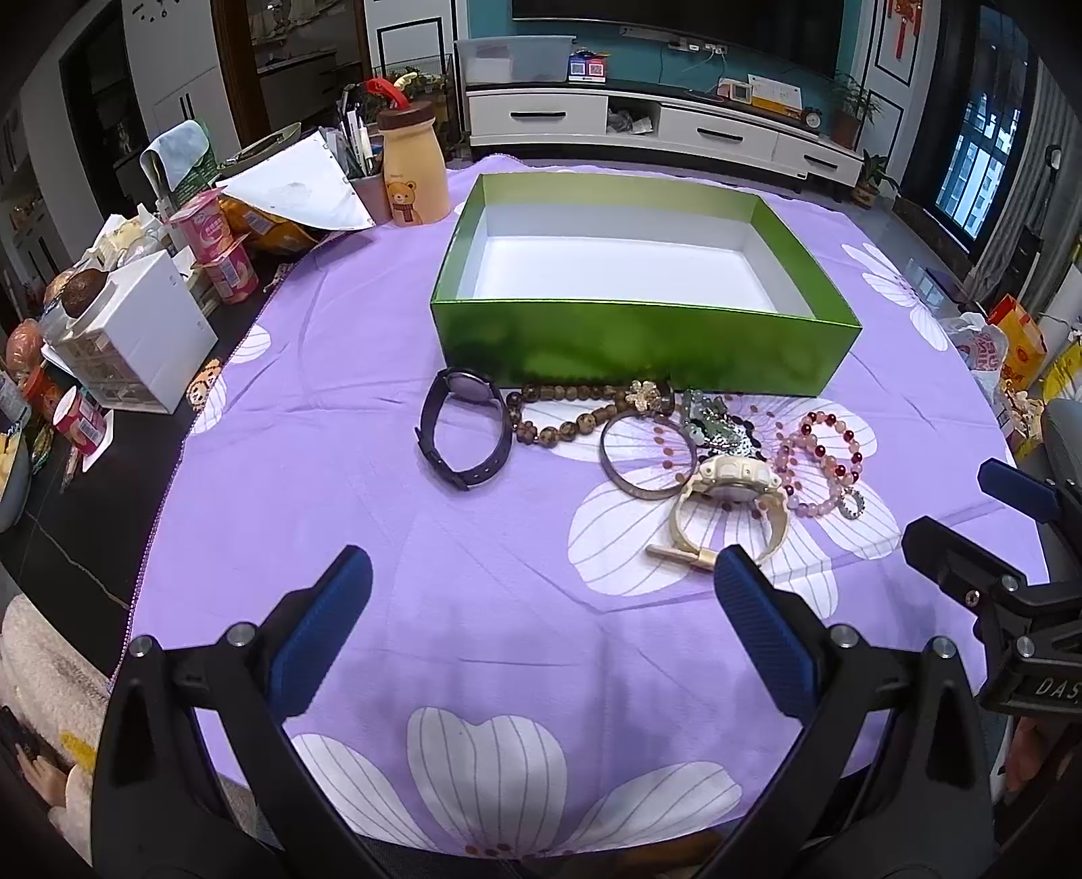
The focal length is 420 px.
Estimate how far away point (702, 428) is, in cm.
25.3
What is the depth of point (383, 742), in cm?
15.0
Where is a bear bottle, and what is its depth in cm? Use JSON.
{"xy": [414, 175], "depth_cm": 36.8}
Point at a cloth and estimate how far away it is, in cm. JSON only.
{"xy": [535, 685], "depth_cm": 17.1}
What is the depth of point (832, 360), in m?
0.236
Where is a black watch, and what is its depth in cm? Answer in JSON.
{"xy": [467, 386], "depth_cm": 25.4}
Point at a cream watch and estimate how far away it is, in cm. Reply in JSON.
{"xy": [723, 477], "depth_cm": 19.6}
